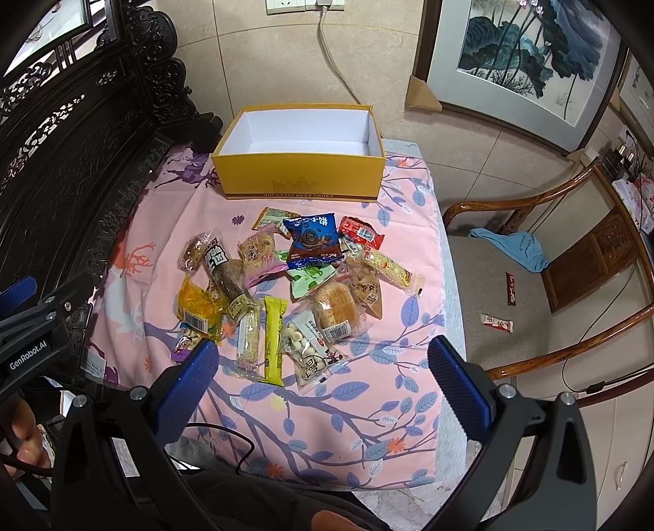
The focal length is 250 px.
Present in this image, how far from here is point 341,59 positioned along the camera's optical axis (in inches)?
17.66

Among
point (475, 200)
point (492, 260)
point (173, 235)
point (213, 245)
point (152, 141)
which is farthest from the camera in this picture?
point (475, 200)

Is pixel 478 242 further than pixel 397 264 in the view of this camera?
Yes

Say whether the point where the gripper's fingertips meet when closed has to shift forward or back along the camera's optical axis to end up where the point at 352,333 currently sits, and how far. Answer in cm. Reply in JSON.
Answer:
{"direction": "forward", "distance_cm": 20.9}

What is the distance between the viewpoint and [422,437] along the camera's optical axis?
0.964ft

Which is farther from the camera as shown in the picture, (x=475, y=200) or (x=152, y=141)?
(x=475, y=200)

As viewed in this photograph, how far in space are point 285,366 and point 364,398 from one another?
128 millimetres

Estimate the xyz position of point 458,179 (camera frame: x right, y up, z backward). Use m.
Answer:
(0.464, 0.304, -0.744)

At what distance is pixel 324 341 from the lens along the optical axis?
335 mm

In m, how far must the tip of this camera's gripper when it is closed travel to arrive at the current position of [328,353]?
0.216

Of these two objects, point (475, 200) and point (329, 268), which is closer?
point (329, 268)

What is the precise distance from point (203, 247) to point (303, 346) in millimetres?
237

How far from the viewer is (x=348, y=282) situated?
15.18 inches

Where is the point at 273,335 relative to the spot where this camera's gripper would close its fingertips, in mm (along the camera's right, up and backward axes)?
(-76, -63, -227)

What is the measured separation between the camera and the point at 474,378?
2.92 inches

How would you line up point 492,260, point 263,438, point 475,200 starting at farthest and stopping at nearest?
point 475,200 > point 492,260 > point 263,438

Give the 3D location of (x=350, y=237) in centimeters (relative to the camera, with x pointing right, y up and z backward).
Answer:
(4.6, 5.2, -43.4)

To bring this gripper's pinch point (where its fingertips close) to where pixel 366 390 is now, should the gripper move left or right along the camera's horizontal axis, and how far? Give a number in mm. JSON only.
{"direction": "right", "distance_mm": 60}

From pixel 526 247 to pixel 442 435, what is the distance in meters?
0.811

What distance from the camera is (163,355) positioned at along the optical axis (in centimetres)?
32.4

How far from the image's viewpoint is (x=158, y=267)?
1.339ft

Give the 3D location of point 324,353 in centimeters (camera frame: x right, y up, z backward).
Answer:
(0.0, -11.7, -32.8)

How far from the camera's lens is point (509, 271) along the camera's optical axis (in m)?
0.709

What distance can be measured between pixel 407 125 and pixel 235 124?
459 millimetres

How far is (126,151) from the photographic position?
420mm

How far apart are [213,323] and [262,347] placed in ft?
0.273

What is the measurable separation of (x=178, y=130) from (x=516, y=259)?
1.169m
